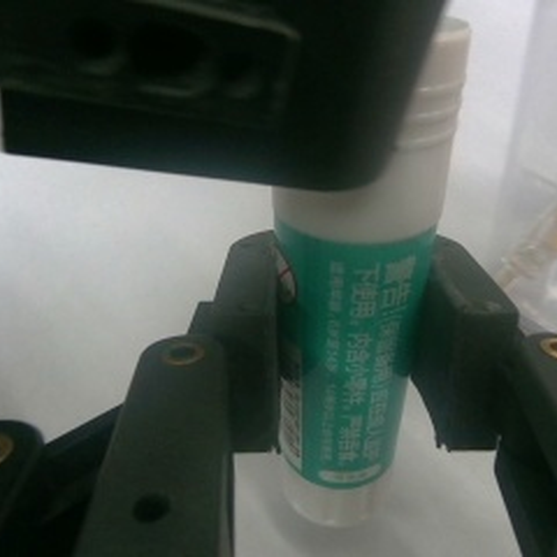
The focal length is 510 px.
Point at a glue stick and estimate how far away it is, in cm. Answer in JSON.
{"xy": [356, 235], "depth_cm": 7.6}
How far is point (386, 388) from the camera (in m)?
0.093
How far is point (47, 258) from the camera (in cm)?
20.3
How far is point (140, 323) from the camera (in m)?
0.178
